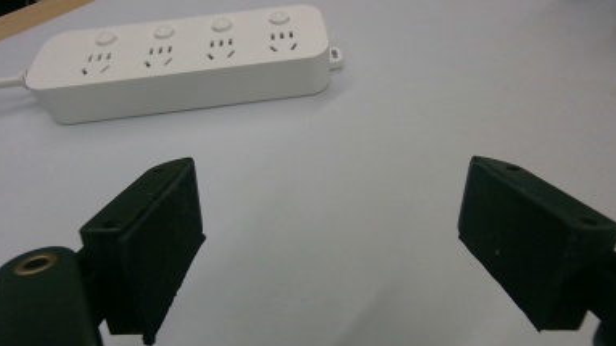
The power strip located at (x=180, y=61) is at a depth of 0.230m.
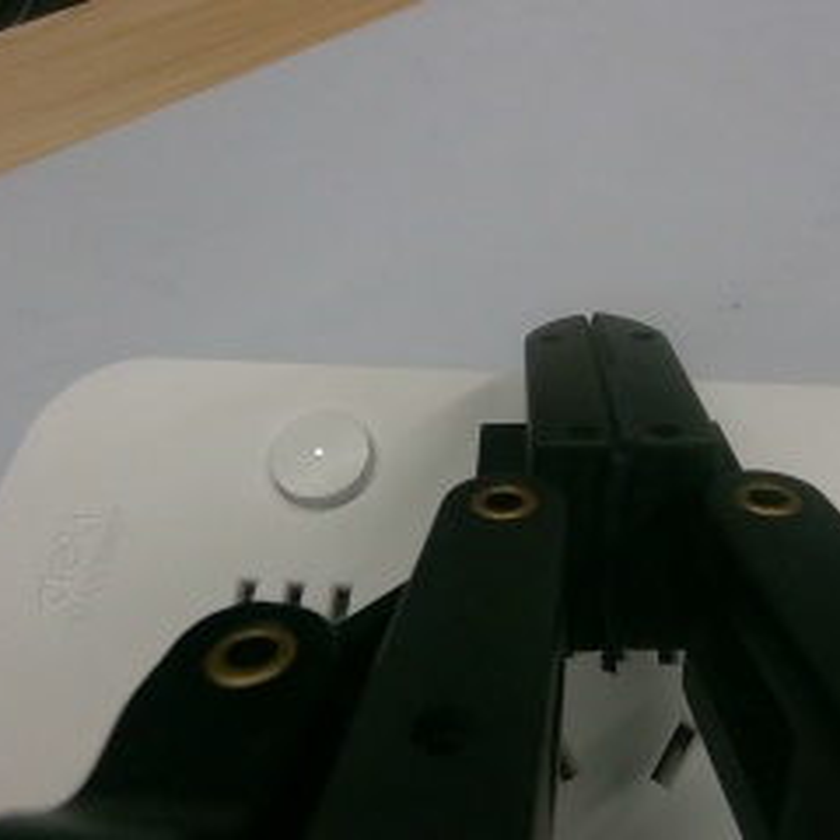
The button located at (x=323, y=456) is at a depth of 0.108m.
